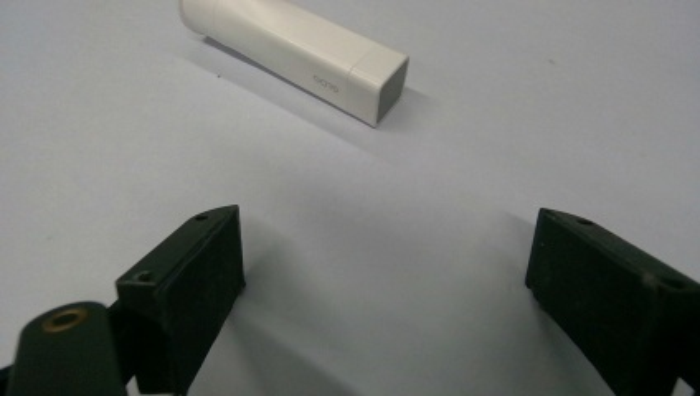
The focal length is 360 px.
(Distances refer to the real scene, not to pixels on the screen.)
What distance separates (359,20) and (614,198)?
12.0 centimetres

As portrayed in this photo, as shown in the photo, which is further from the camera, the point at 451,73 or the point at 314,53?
the point at 451,73

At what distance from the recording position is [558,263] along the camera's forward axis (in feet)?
0.250

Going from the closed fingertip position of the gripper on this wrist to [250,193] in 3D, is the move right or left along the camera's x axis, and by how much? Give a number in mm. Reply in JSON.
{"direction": "left", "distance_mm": 41}

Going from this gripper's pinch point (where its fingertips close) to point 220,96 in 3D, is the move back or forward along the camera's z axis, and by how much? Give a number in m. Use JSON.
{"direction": "forward", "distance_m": 0.023}

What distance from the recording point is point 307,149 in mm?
123

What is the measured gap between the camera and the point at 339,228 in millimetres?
109

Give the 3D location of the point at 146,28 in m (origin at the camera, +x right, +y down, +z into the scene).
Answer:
(-0.089, -0.074, 0.155)

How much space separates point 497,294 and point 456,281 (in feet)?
0.038

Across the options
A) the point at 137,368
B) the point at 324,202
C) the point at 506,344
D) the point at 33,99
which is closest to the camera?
the point at 137,368

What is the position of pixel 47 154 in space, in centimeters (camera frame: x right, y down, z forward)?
(-10.4, -1.5, 12.2)

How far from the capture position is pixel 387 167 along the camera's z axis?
0.119 m

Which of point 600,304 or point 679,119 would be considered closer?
point 600,304

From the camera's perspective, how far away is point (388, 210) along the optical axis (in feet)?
0.367

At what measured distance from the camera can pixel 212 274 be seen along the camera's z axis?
2.79 inches

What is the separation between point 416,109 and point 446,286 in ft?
0.214

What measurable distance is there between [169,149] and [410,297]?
0.094m

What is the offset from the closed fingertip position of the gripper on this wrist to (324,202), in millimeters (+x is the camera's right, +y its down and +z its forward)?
(-17, -5, 1)

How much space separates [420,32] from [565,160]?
0.079 m

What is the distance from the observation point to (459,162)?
12.1cm

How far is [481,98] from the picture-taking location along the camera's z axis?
13.5 cm

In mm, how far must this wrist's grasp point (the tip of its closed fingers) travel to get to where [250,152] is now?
49

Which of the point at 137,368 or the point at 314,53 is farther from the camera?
the point at 314,53

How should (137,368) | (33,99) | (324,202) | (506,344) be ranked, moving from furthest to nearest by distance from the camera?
(33,99)
(324,202)
(506,344)
(137,368)

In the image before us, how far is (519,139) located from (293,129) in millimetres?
80

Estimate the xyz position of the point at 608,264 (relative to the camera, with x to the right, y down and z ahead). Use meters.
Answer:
(0.046, 0.012, 0.064)

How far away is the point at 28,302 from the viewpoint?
0.098 m
